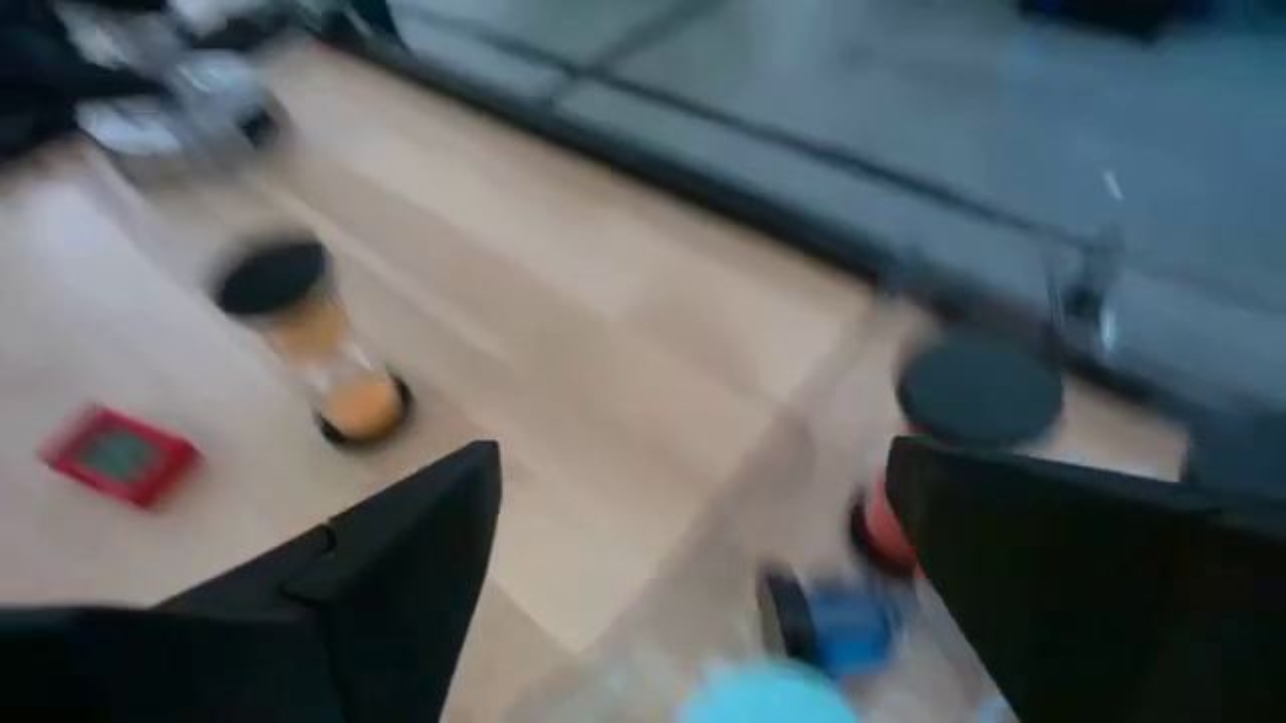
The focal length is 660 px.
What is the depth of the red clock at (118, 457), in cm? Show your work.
Real size ≈ 3.7 cm
Edge pixels: (104, 493), (134, 421)
Apparent size = sqrt((134 - 104)^2 + (493 - 421)^2) = 78 px
Depth = focal length * real size / apparent size = 660 * 3.7 / 78 = 31.3 cm
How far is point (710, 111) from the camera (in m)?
2.062
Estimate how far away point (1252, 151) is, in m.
1.743
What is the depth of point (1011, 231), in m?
1.617
